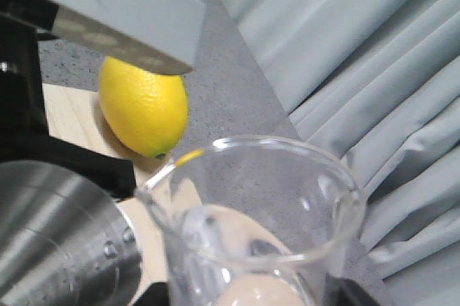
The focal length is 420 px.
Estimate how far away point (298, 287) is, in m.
0.10
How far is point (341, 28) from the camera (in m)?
0.61
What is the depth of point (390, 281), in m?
0.60
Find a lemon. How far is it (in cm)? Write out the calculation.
Pixel: (143, 104)
Edge pixels: (99, 98), (186, 123)
Apparent size = √((186 - 99)² + (123 - 98)²) = 91 px
True size ≈ 6.3 cm
Depth = focal length × true size / apparent size = 420 × 6.3 / 91 = 29.1 cm
